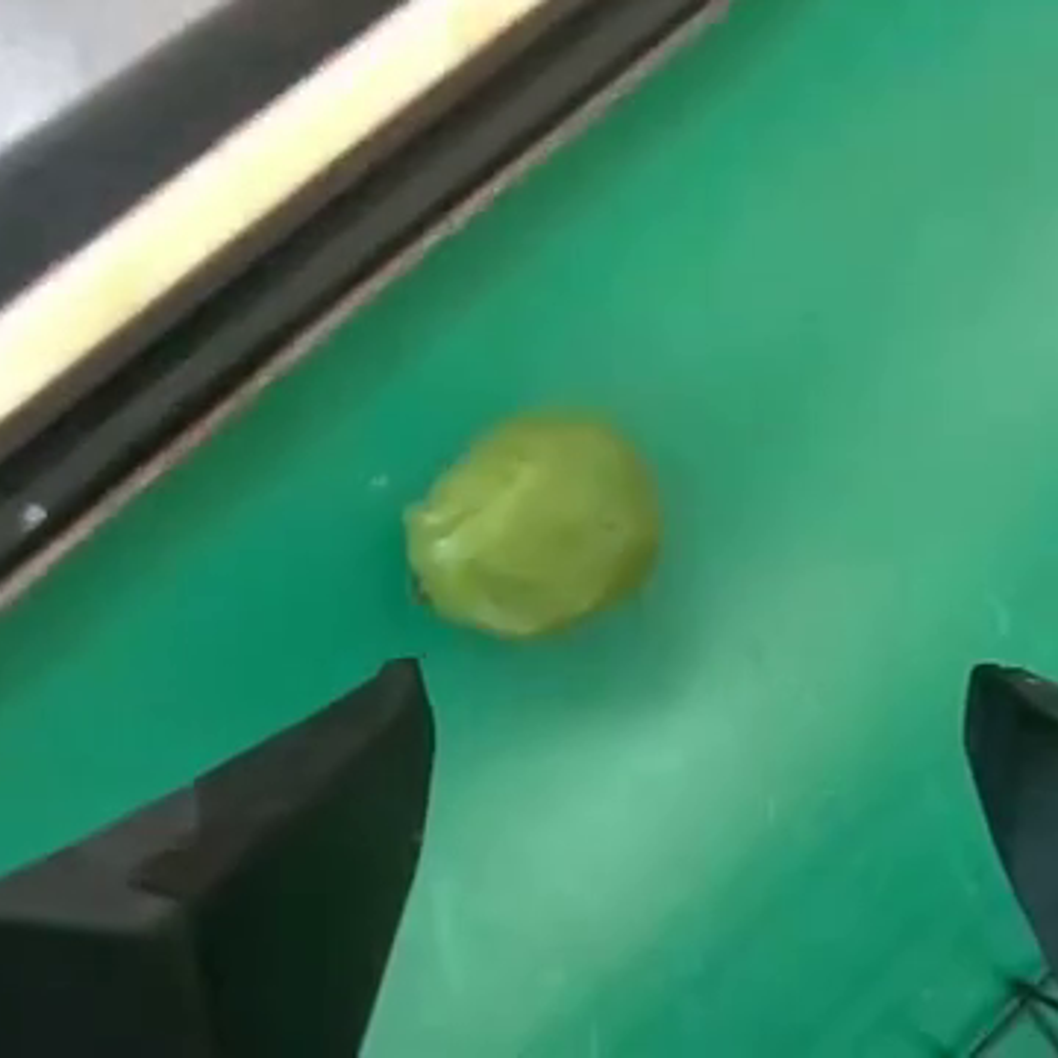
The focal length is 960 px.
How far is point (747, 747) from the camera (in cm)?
23.2
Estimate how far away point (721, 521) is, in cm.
23.3
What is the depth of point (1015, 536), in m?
0.25
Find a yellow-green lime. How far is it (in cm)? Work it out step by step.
Location: (533, 527)
Edges: (417, 583), (649, 468)
Size in pixels = √((649 − 417)² + (583 − 468)²) = 259 px
Actual size ≈ 5.1 cm
Depth = focal length × actual size / size in pixels = 960 × 5.1 / 259 = 18.9 cm
